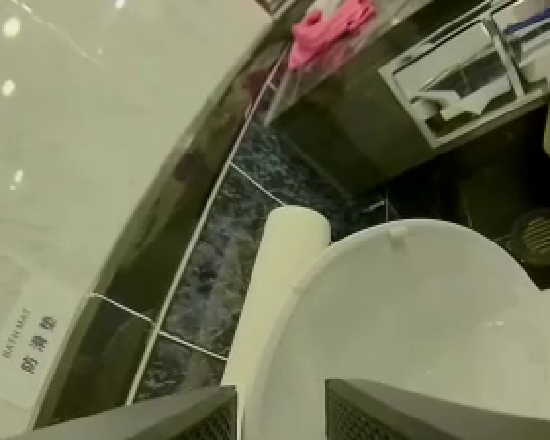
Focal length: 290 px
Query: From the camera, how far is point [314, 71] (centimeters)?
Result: Close to 45.4 cm.
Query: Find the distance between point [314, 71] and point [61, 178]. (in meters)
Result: I get 0.392 m.
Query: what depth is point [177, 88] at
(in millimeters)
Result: That's 368 mm.
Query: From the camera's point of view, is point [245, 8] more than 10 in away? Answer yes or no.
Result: yes
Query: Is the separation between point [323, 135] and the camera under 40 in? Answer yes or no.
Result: yes
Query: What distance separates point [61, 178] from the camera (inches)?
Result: Maybe 9.3 in.
